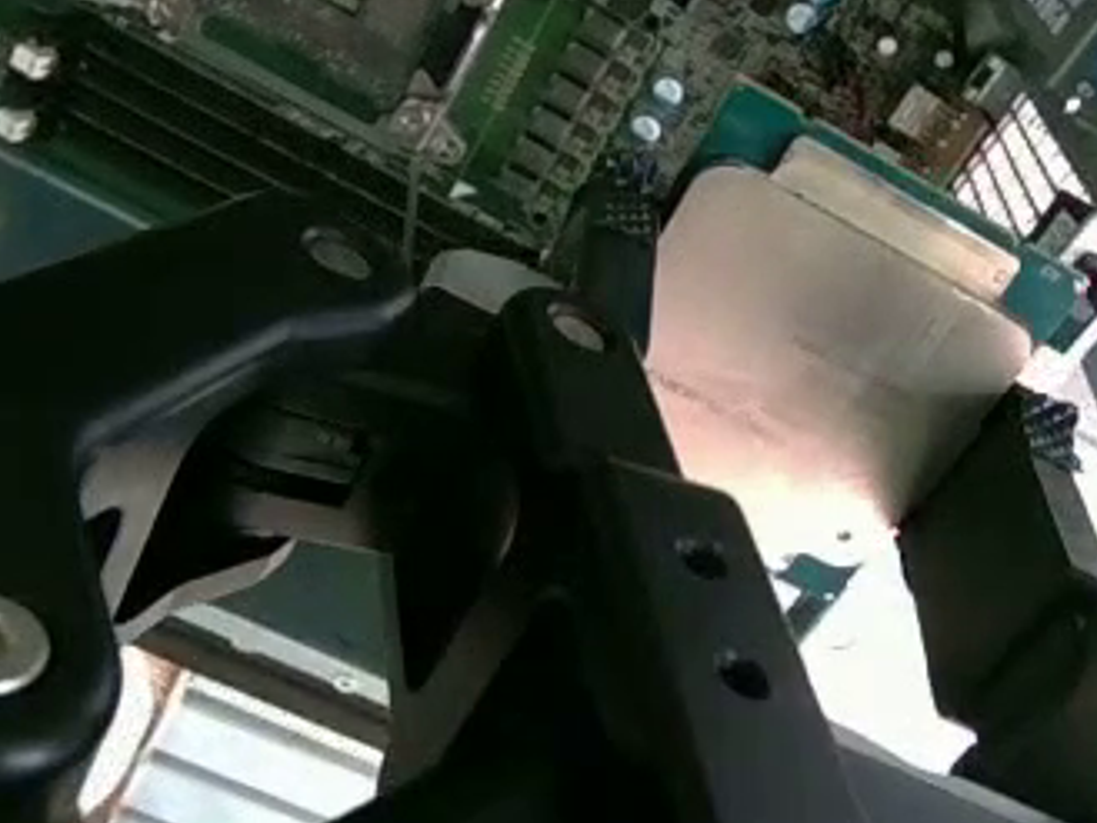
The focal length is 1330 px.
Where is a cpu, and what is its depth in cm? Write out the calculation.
Position in the image: (831, 331)
Endpoints: (654, 260), (966, 446)
Apparent size = sqrt((966 - 654)^2 + (446 - 260)^2) = 363 px
True size: about 4.1 cm
Distance from the camera = focal length * true size / apparent size = 1330 * 4.1 / 363 = 15.0 cm
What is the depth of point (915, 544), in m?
0.152
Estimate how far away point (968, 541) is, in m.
0.142
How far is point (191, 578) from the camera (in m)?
0.100
